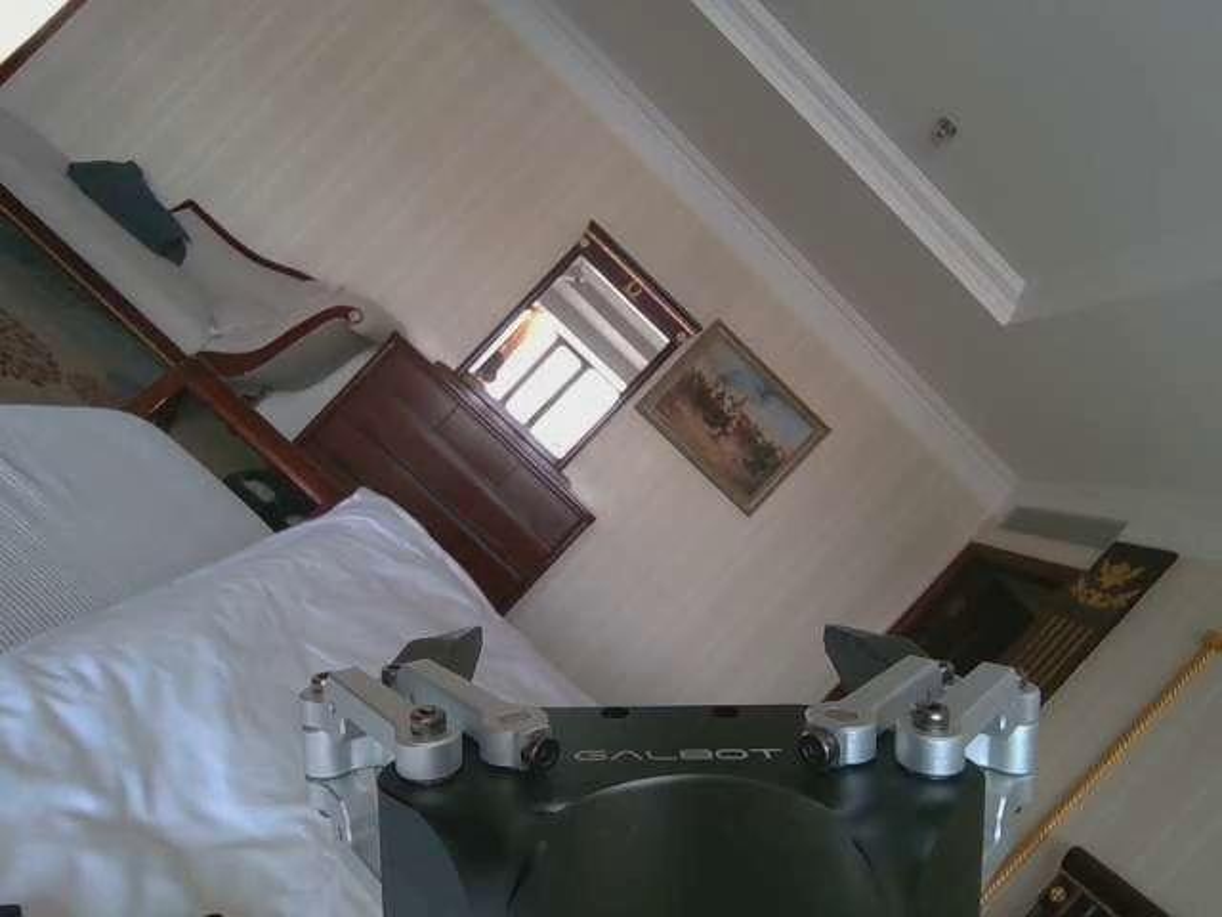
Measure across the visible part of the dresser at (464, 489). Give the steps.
True span: about 113.3 cm
Endpoints: (350, 384), (548, 566)
Span in pixels = sqrt((548 - 350)^2 + (566 - 384)^2) = 269 px
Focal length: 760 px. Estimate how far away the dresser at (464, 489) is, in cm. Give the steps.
Distance = focal length * true span / span in pixels = 760 * 113.3 / 269 = 320.1 cm
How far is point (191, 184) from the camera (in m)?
3.45
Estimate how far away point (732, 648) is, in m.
3.81
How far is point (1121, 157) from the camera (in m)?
2.05
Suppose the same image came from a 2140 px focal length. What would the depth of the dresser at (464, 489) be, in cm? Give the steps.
Distance = focal length * true span / span in pixels = 2140 * 113.3 / 269 = 901.3 cm
